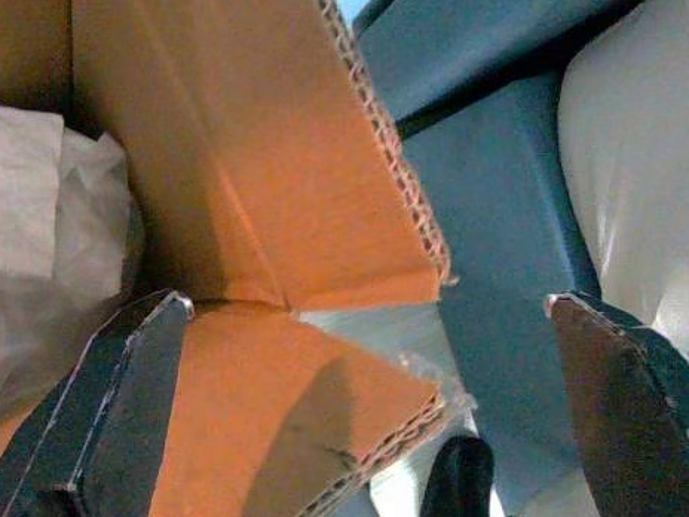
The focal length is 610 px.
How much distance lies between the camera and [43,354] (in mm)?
296

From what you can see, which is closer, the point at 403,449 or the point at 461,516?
the point at 403,449

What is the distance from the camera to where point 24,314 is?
290 mm

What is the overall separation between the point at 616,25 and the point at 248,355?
367mm

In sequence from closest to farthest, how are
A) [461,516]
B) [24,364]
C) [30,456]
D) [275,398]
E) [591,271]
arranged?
[30,456], [275,398], [24,364], [591,271], [461,516]

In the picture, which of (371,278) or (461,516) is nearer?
(371,278)

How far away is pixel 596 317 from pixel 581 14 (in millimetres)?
396

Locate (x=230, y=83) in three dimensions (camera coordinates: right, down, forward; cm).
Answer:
(-3.6, -5.5, 19.0)

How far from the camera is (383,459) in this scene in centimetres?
12.5

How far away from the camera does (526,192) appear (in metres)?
0.520

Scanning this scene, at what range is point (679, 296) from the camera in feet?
1.390

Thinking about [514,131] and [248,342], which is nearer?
[248,342]

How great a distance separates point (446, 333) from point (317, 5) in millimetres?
562

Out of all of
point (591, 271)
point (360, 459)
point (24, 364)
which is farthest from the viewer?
point (591, 271)

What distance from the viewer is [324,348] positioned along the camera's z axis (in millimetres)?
188

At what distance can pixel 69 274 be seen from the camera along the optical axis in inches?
12.33

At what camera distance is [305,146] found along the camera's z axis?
0.168m

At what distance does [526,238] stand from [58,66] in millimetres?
390

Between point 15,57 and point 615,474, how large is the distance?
318mm

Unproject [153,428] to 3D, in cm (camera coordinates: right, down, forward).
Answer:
(-2.9, 2.6, 9.1)

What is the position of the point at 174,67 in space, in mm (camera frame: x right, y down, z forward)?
(-63, -71, 223)

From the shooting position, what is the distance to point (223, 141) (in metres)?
0.215

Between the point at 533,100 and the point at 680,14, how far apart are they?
0.135 meters
